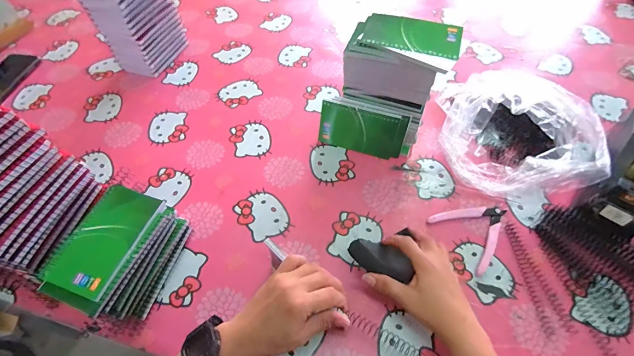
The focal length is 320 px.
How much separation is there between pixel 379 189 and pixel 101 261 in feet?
1.26

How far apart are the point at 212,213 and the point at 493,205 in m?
0.44

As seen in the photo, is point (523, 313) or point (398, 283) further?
point (523, 313)

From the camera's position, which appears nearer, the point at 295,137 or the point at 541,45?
the point at 295,137

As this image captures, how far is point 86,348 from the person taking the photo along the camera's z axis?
1097 millimetres

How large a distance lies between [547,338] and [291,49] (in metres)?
0.69

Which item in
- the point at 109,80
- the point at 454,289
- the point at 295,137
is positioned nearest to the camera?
the point at 454,289

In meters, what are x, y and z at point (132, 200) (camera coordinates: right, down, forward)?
(-0.238, 0.029, 0.411)

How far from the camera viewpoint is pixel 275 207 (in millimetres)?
504

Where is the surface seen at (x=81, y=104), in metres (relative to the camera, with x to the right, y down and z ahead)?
(-0.477, -0.150, 0.645)

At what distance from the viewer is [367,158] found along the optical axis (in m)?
0.55

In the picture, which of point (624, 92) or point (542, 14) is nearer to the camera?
point (624, 92)

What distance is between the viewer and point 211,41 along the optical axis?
2.473 feet

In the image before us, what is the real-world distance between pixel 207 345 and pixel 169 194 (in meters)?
0.28

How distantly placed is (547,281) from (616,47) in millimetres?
639

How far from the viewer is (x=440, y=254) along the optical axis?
40.1 centimetres

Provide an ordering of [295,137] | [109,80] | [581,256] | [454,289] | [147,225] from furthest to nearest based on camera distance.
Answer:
[109,80] → [295,137] → [581,256] → [147,225] → [454,289]

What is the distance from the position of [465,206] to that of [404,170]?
10.9 centimetres

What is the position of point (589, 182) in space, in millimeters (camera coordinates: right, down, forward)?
(366, 6, 429)

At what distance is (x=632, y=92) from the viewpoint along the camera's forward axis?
63.2 cm

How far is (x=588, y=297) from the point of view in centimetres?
41.1

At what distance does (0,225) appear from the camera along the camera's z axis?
1.119 feet

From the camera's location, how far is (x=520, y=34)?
74.5cm
